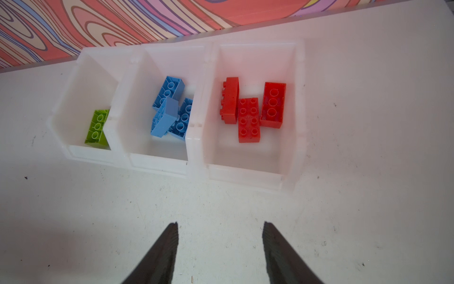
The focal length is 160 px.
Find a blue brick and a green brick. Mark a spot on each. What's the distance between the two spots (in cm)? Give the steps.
Blue brick: pixel (172, 88), depth ≈ 28.5 cm
Green brick: pixel (95, 140), depth ≈ 29.3 cm
Gap across the image ≈ 16.9 cm
Depth gap = 29.3 - 28.5 = 0.8 cm
Total distance = sqrt(gap across the image^2 + depth gap^2) = sqrt(16.9^2 + 0.8^2) = 16.9 cm
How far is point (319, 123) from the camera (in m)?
0.24
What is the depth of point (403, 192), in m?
0.20
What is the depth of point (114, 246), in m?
0.24
